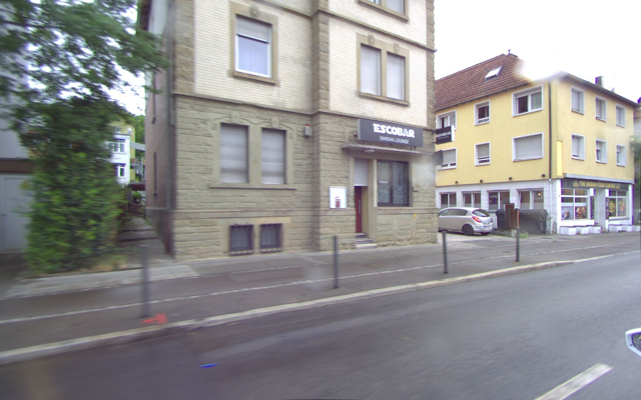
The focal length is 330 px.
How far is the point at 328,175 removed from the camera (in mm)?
11118

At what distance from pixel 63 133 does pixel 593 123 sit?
2855cm

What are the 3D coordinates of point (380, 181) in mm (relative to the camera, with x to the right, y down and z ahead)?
(2192, -779, 12617)

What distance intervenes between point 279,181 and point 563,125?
742 inches

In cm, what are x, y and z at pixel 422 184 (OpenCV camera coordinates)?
(411, -73, 1355)

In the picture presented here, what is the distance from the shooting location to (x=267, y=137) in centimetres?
1070

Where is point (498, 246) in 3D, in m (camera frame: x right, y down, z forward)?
(6.51, 1.58, 12.16)

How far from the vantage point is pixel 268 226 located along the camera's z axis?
10.7m

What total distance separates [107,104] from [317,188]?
620 cm

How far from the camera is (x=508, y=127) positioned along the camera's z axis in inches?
847

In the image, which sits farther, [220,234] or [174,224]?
[220,234]

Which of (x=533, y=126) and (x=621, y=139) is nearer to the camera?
(x=533, y=126)

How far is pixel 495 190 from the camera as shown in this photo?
22.6 m

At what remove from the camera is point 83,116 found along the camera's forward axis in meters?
7.62

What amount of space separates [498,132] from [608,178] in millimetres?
9015

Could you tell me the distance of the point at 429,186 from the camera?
541 inches

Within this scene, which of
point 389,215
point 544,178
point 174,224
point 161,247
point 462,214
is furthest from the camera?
point 544,178

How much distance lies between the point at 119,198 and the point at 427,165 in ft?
36.3

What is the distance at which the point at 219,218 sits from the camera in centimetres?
965

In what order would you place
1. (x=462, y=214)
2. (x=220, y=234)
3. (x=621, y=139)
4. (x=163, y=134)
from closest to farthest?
(x=220, y=234)
(x=163, y=134)
(x=462, y=214)
(x=621, y=139)

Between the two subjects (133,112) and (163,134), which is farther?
(163,134)

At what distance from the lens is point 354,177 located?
480 inches

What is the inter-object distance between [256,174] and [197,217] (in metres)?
2.18
